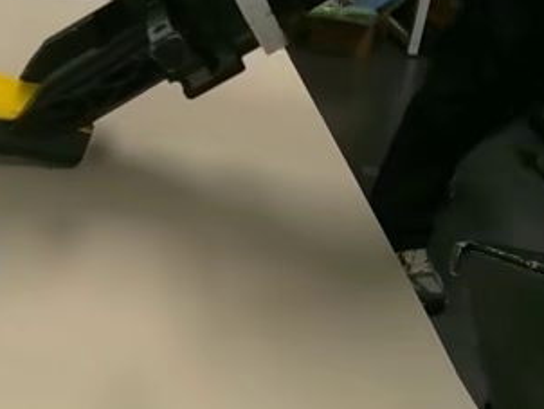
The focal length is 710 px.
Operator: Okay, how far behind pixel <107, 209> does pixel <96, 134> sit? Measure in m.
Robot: 0.054 metres
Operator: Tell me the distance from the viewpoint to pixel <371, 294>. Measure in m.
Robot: 0.274 metres
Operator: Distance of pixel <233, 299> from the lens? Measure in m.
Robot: 0.257 metres
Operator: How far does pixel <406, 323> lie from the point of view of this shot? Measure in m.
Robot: 0.263 metres
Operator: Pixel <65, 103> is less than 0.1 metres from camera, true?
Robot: no
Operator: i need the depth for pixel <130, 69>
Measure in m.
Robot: 0.285 metres
